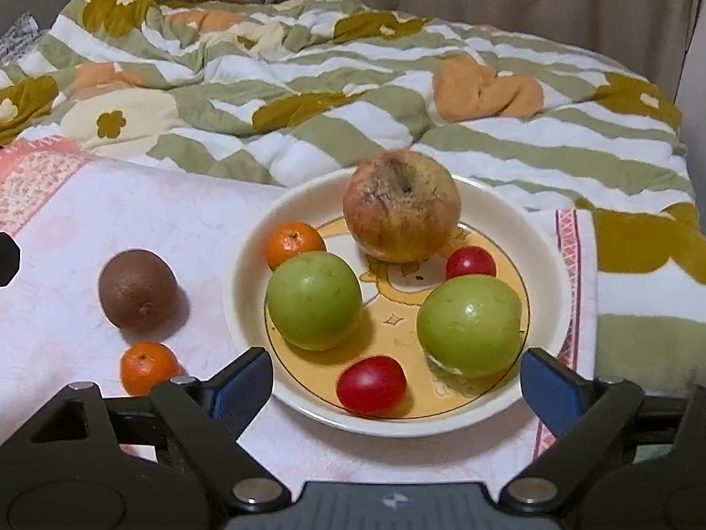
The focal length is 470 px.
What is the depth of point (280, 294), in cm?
24.3
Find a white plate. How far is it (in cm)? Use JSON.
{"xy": [440, 402], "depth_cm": 23.7}
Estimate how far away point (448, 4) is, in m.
1.270
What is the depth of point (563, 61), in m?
1.001
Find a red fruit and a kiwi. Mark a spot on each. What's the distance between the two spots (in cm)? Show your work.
Red fruit: pixel (374, 383), depth ≈ 22.1 cm
Kiwi: pixel (137, 286), depth ≈ 25.0 cm
Difference across the image ≈ 15.0 cm
Depth difference = 25.0 − 22.1 = 2.9 cm
Total distance = √(difference across the image² + depth difference²) = √(15.0² + 2.9²) = 15.3 cm
